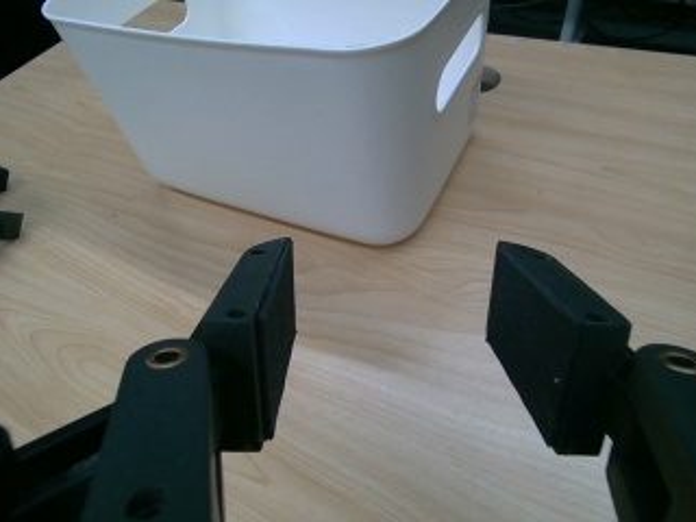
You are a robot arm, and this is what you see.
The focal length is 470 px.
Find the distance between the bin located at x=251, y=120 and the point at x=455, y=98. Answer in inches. 4.9 inches
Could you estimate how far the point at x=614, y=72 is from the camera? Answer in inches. 16.2 inches
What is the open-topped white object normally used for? Storing and carrying items
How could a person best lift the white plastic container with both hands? Hold it by the cut-out handles at its two ends and lift it evenly.
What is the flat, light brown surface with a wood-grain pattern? It is a tabletop.
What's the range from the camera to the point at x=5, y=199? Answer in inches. 17.0 inches
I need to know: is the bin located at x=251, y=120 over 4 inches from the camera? yep
